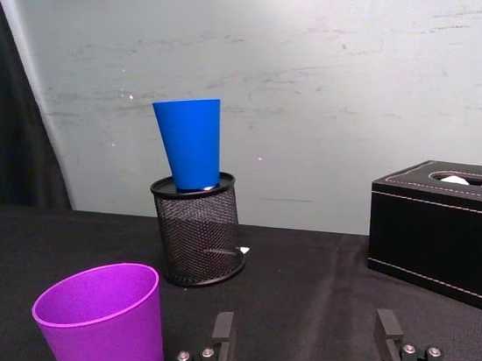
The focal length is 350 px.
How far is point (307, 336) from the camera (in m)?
0.270
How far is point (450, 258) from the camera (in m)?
0.302
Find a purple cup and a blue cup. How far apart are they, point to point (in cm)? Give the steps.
Purple cup: at (96, 348), depth ≈ 16.4 cm
Blue cup: at (187, 122), depth ≈ 30.7 cm
Offset across the image ≈ 14.5 cm
Depth offset = 30.7 - 16.4 = 14.3 cm
Total distance = √(offset across the image² + depth offset²) = √(14.5² + 14.3²) = 20.4 cm
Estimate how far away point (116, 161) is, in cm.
90.8
